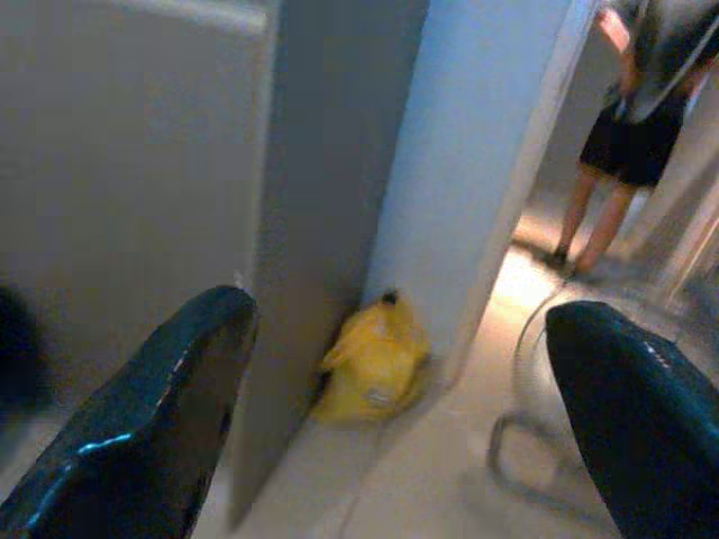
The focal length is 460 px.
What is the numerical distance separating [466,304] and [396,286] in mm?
178

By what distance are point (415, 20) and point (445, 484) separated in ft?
3.053

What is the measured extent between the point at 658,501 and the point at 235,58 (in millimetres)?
542

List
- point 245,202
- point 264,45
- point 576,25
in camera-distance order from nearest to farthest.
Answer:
point 264,45
point 245,202
point 576,25

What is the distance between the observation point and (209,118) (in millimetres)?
544

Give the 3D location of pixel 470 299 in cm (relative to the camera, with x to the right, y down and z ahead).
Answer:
(25.7, 7.3, 110.0)

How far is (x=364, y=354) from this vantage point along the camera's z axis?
0.963 metres

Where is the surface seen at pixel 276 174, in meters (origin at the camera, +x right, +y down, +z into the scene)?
(-0.104, -0.115, 0.561)

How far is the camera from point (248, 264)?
22.87 inches

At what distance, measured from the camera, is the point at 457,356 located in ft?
3.861

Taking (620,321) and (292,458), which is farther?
(292,458)

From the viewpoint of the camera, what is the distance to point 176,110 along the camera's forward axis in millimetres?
555

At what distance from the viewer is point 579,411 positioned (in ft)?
0.290

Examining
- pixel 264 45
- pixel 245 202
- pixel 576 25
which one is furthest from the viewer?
pixel 576 25

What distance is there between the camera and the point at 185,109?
55.0 cm

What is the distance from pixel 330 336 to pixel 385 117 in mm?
470

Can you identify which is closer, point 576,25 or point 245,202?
point 245,202

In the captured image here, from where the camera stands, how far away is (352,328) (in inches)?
39.46

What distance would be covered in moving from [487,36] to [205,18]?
1.957 feet

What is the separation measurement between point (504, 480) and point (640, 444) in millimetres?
1046

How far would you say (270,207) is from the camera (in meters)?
0.569

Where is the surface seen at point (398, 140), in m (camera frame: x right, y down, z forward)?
(0.079, -0.281, 1.011)

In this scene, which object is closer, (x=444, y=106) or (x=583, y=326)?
(x=583, y=326)
